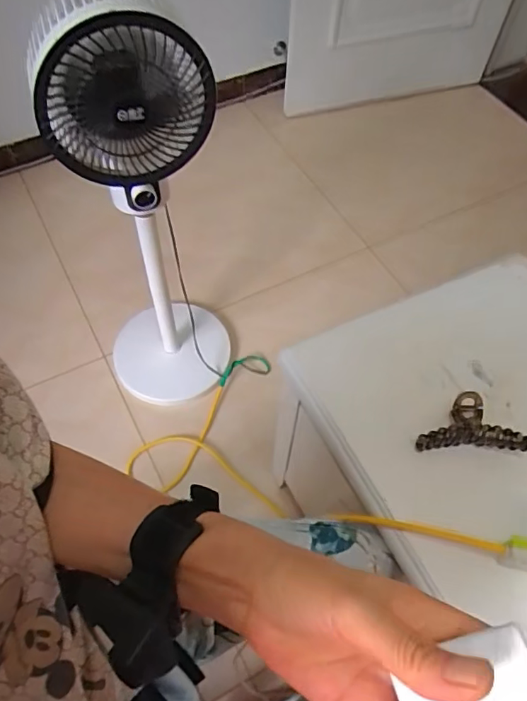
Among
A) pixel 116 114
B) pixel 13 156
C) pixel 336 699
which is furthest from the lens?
pixel 13 156

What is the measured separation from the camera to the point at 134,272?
1.445 meters

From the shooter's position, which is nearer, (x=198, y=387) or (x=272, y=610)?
(x=272, y=610)

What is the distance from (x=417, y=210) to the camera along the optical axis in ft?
4.677

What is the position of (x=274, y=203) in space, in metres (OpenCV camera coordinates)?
(0.027, -0.406, 1.476)

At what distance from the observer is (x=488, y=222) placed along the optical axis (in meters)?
1.458

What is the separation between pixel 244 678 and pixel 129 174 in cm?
82.5

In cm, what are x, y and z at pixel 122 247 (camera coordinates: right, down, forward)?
(-39.6, -28.4, 144.3)

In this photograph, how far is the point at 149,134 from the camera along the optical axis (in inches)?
27.37

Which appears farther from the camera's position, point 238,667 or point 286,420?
point 286,420

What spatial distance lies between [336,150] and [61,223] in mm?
821

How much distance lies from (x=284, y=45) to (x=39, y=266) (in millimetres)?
956

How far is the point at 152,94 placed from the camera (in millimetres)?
651

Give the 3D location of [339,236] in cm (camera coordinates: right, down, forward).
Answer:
(20.5, -30.6, 143.9)

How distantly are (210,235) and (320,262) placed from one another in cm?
30.8

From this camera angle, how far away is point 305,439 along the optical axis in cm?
80.0

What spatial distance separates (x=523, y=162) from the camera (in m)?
1.503

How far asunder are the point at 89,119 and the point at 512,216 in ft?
3.919

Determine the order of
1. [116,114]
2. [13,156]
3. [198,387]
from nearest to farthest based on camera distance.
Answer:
[116,114] < [198,387] < [13,156]

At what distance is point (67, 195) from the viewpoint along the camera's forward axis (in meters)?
1.491

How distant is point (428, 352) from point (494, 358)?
8.6 cm

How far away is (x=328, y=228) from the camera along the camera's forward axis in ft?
4.743

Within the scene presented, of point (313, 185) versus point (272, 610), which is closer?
point (272, 610)
